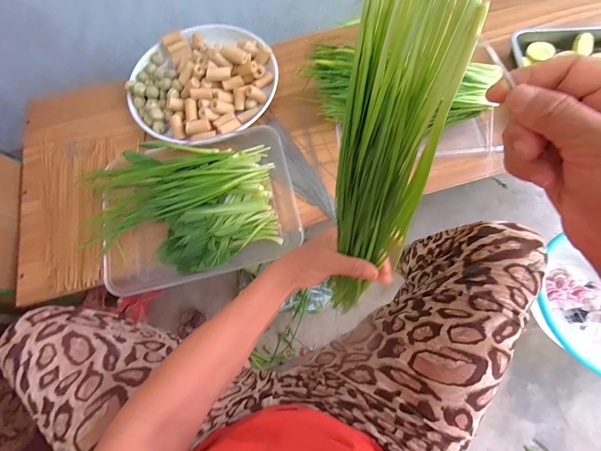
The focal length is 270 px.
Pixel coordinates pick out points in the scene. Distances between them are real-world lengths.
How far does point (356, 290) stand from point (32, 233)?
664 mm

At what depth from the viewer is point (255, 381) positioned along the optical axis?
48.2 centimetres

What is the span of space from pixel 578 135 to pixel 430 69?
3.99 inches

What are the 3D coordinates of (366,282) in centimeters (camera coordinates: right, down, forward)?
(8.8, 7.7, 36.6)

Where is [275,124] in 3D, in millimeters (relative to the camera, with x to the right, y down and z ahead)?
(-56, -228, 619)

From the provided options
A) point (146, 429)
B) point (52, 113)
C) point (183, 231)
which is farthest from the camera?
point (52, 113)

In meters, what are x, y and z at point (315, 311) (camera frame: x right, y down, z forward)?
(0.040, 0.231, 0.740)

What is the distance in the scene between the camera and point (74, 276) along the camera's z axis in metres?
0.53

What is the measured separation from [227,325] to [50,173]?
0.59 m

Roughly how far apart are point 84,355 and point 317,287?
480 millimetres

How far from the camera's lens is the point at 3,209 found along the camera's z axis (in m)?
0.55

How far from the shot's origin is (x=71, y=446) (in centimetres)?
34.1

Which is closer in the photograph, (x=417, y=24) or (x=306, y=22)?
(x=417, y=24)

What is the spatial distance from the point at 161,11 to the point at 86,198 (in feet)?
2.01

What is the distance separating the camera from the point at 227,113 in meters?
0.60

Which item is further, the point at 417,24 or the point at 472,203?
the point at 472,203

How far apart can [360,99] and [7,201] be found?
0.73 metres

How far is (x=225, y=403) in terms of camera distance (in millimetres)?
415

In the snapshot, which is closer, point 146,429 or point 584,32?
point 146,429

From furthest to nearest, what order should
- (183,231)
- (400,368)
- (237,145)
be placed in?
1. (237,145)
2. (183,231)
3. (400,368)

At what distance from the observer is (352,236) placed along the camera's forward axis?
31.6 centimetres

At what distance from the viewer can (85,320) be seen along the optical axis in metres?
0.42

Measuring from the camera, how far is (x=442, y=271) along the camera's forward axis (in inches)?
15.24
